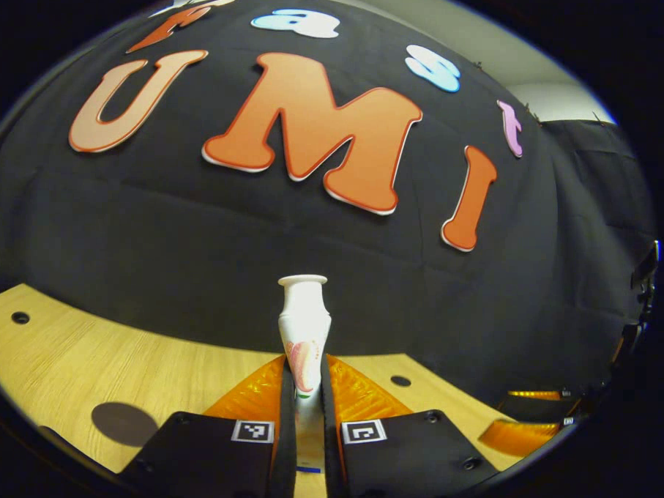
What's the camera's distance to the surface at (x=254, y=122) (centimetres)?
Approximately 33.1cm
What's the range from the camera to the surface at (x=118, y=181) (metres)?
Approximately 0.261m
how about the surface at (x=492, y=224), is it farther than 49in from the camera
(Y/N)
N
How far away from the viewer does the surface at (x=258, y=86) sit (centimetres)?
Approximately 31.4cm
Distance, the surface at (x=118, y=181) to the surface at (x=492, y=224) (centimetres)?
Approximately 92.4cm
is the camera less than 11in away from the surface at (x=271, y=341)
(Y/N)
N
